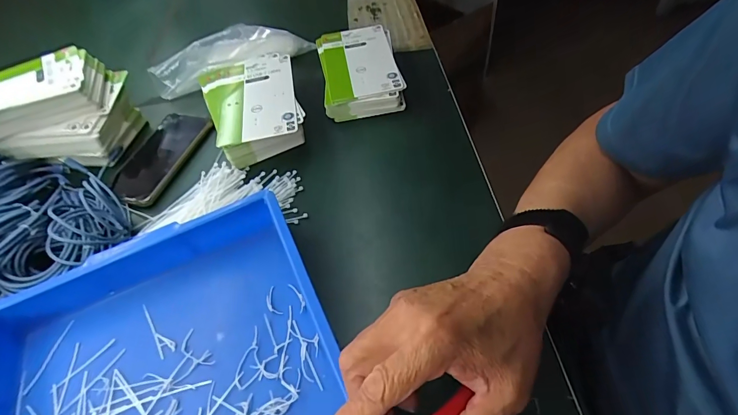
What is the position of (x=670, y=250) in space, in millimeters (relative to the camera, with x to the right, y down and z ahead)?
(244, 35, 314)

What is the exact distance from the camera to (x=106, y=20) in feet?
3.617

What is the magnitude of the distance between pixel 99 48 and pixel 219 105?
38.72 inches

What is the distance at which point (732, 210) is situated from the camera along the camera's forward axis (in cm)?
25.3

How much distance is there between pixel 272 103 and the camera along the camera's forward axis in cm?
51.0

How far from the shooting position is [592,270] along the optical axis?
0.304m

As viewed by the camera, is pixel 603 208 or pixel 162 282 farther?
pixel 162 282

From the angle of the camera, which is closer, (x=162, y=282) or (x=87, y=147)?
(x=162, y=282)

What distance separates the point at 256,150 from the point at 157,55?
1.001 meters

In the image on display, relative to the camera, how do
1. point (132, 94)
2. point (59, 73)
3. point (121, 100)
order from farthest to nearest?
point (132, 94) > point (121, 100) > point (59, 73)

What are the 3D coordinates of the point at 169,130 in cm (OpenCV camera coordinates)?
(-28.6, -11.0, 55.4)

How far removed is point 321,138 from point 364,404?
14.67 inches

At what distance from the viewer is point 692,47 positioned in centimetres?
26.2

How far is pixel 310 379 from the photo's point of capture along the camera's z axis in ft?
1.049

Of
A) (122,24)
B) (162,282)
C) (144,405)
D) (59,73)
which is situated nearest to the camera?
(144,405)

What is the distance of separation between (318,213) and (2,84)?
17.16 inches

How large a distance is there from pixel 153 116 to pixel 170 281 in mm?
362

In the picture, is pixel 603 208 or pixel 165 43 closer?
pixel 603 208

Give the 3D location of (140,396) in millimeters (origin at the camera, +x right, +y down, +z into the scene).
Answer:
(-192, 159, 326)

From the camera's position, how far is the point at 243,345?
34.5cm

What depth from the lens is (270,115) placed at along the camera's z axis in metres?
0.494

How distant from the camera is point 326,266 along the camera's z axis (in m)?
0.400

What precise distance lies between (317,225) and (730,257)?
341 millimetres
